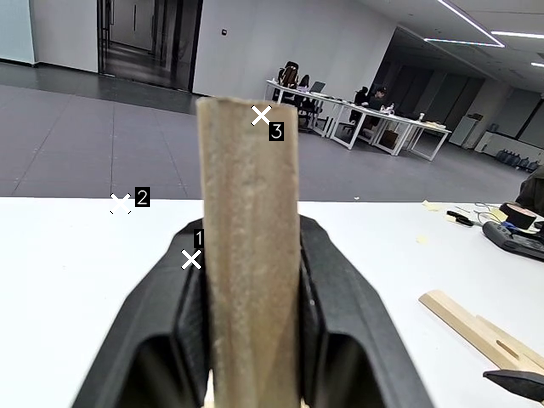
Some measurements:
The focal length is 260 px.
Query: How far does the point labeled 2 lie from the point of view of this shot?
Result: 17.4 inches
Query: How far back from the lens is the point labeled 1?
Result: 2.6 inches
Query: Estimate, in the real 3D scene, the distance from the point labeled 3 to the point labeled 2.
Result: 17.9 inches
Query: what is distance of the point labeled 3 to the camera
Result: 2.4 inches
